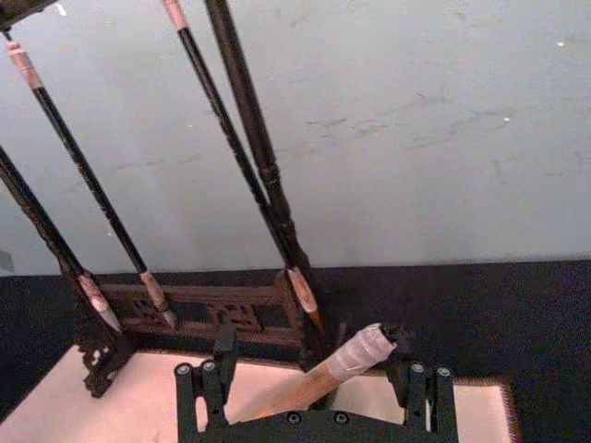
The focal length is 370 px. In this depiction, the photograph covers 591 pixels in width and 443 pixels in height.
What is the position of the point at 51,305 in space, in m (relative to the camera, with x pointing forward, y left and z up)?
(0.589, 0.396, -0.136)

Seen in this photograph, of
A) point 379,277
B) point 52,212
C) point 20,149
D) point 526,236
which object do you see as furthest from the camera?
point 52,212

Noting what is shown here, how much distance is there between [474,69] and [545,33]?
50 mm

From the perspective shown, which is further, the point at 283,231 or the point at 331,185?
the point at 331,185

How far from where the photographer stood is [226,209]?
1.522ft

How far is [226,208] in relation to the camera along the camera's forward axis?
463mm

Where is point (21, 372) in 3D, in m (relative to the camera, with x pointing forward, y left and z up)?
(0.460, 0.347, -0.193)

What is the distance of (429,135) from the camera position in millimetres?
335

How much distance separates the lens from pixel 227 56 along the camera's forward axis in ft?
0.614

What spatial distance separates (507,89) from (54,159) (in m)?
0.562

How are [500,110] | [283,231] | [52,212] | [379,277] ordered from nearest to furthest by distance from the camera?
[283,231] → [500,110] → [379,277] → [52,212]

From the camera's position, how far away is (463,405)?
0.267 metres

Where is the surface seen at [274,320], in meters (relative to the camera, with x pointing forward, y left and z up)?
(0.315, 0.016, -0.086)

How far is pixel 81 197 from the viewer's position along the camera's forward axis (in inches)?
21.38

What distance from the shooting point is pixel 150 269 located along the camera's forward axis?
0.584 m

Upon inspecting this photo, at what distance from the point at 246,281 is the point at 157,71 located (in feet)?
0.895

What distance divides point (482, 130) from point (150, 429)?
402 millimetres

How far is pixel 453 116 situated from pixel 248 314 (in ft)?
0.812

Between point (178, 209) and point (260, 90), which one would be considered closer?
point (260, 90)

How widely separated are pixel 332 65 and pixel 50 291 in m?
0.614

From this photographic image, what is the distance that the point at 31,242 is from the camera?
0.659 meters

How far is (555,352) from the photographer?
0.920ft

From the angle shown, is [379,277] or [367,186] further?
[379,277]
